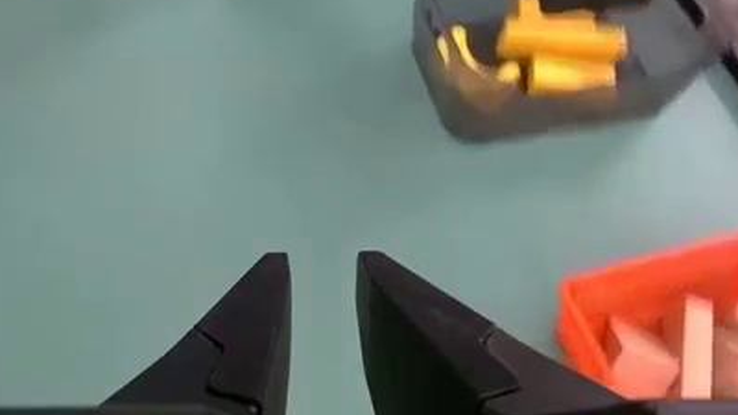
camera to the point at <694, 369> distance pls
354 millimeters
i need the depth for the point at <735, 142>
484 millimeters
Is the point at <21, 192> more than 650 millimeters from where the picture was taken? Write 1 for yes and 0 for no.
0
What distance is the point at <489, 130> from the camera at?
448 millimeters
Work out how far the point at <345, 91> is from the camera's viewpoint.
474 millimeters
